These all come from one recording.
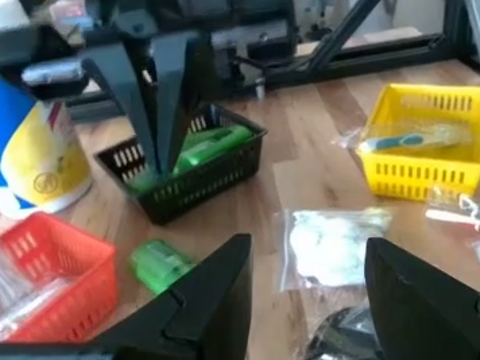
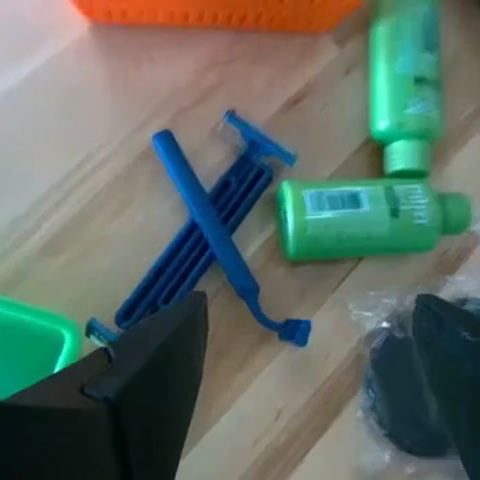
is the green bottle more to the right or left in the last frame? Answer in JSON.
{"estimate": "right"}
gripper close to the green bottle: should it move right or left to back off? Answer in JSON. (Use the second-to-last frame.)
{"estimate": "right"}
